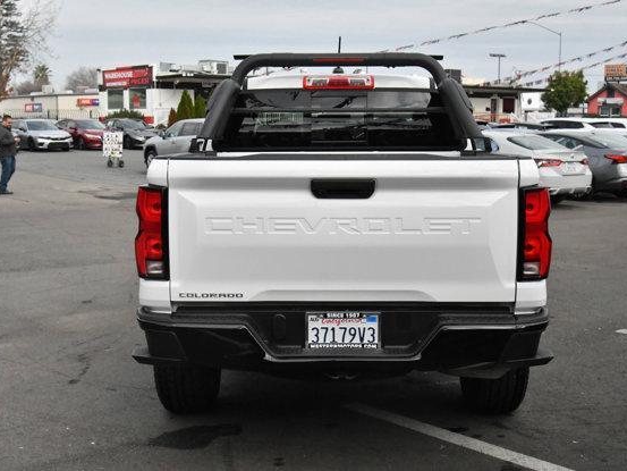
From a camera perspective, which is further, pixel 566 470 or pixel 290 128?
pixel 290 128

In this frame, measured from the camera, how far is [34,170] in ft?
90.8

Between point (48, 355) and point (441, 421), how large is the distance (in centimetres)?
313

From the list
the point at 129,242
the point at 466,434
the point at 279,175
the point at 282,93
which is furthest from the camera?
the point at 129,242

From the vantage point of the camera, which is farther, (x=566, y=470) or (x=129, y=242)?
(x=129, y=242)

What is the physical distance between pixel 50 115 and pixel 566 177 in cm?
6574

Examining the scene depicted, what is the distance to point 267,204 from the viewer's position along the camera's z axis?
4.11 metres

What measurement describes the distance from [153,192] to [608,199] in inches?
694

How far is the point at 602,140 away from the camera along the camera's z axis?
66.0 feet

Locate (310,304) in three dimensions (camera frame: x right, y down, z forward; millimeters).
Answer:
(-16, 335, 4203)

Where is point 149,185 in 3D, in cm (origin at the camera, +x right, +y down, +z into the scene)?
(-80, -24, 424)

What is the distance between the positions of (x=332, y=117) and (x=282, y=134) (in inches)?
15.6

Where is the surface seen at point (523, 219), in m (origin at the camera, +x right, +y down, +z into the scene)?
(1.00, -0.08, 4.13)

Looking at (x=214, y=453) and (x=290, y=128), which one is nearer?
(x=214, y=453)

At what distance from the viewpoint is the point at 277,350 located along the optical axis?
4.22 metres

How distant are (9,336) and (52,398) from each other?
184cm

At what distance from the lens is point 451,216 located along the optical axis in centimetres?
408

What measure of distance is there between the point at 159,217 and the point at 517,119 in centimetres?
6222

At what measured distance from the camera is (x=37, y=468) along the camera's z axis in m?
4.40

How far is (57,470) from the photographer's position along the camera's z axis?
4.37 meters

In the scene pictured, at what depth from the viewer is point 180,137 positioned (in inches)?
991

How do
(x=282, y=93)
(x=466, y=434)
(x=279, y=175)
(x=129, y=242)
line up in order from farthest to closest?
(x=129, y=242) > (x=282, y=93) > (x=466, y=434) > (x=279, y=175)

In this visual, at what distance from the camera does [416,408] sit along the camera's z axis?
17.6 ft
